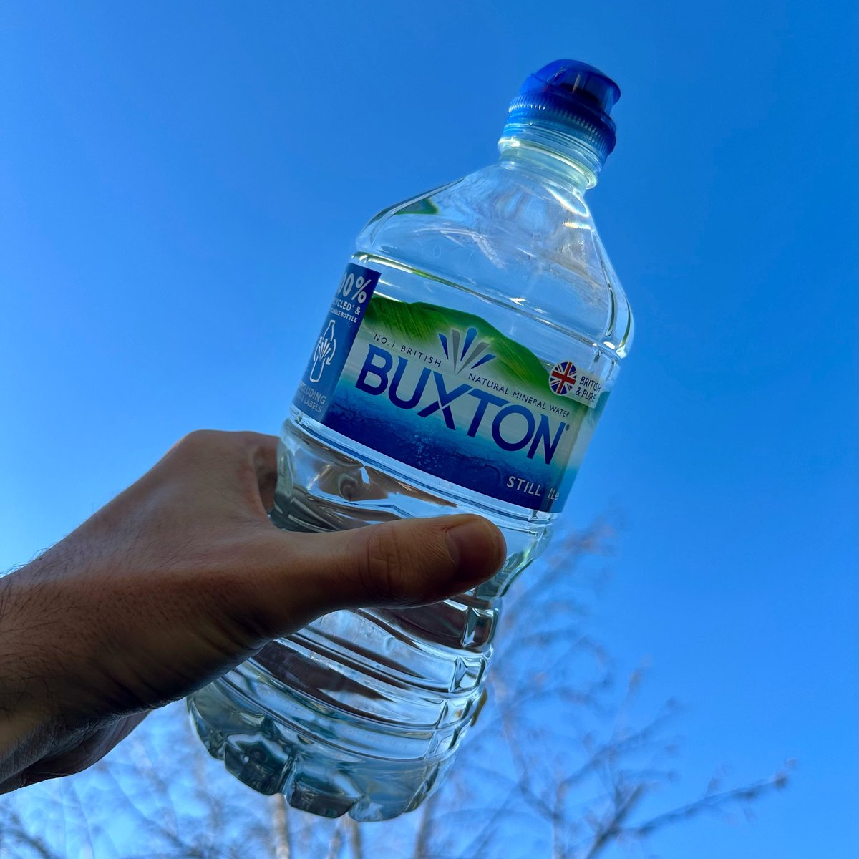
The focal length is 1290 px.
I want to know how far the blue bottle cap is from the camera.
[a] 8.5 cm [b] 39.2 cm [c] 18.2 cm
b
What depth would a depth sensor at the camera report for the bottle label?
[a] 36.8 cm [b] 22.9 cm
a
Guess how far the surface at (x=554, y=99) is from the lens.
[a] 71.9 cm [b] 39.3 cm [c] 131.7 cm
b
Estimate how far from the lens the surface at (x=265, y=737) is.
[a] 19.3 cm [b] 41.6 cm
b
Where along the depth axis is the surface at (x=450, y=350), counting from the camera?
[a] 9.8 cm [b] 37.0 cm [c] 19.1 cm [d] 71.7 cm
b
Compute the depth of the surface at (x=102, y=565) in camera coordinates.
[a] 36.1 cm [b] 3.6 cm [c] 7.8 cm [d] 16.7 cm
a
How far apart, point to point, are the blue bottle cap seen at (x=570, y=103) and the bottle label seen at (x=448, y=394)?
[a] 9.9 cm [b] 2.8 cm [c] 5.3 cm
a
